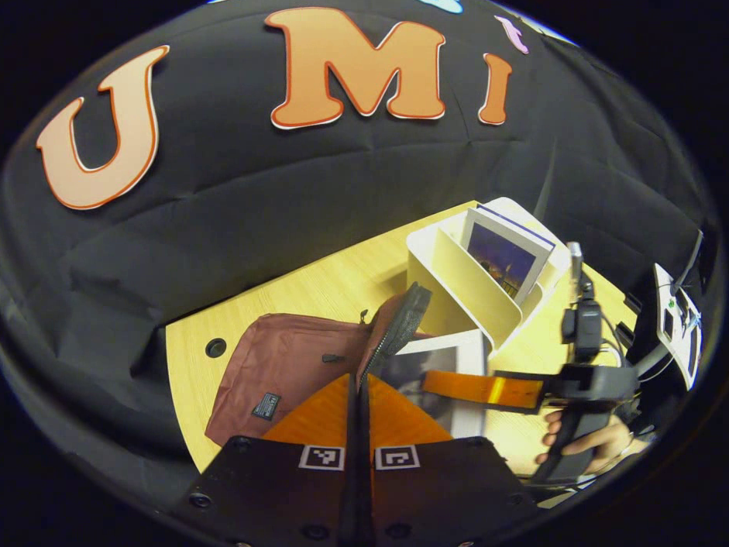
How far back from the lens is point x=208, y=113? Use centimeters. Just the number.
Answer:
23.9
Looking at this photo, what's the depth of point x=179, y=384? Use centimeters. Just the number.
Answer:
38.9
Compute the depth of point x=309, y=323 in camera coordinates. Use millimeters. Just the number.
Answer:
400
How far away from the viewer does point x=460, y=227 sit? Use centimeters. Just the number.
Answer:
49.9
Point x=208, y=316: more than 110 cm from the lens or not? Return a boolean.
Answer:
false
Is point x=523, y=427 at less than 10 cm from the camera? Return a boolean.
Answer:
false
